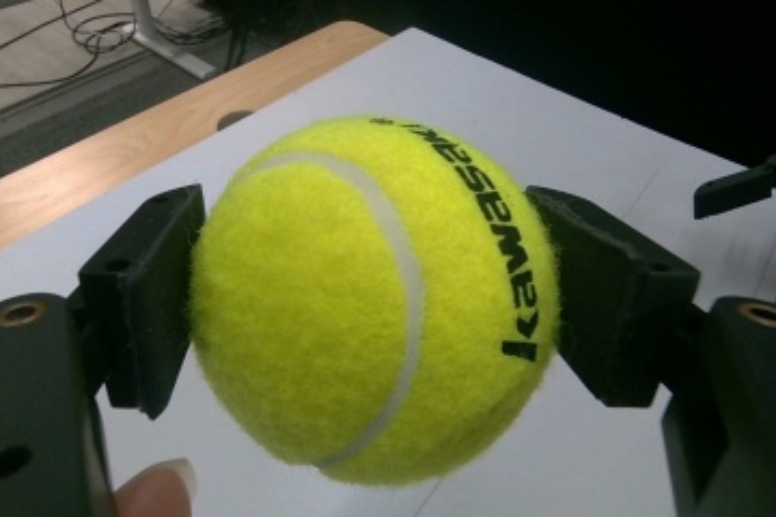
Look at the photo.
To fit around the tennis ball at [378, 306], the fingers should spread 68 millimeters.
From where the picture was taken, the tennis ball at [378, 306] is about 73 millimeters away.
